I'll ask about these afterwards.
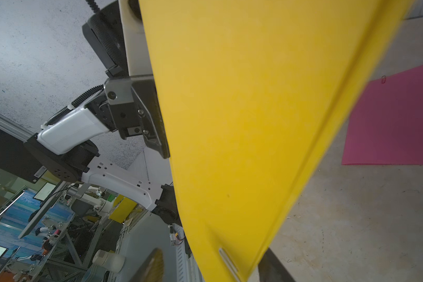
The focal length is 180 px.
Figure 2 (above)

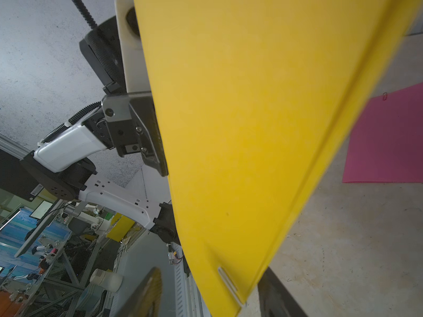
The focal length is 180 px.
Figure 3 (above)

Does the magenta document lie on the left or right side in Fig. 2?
right
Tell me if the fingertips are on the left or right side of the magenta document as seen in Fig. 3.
left
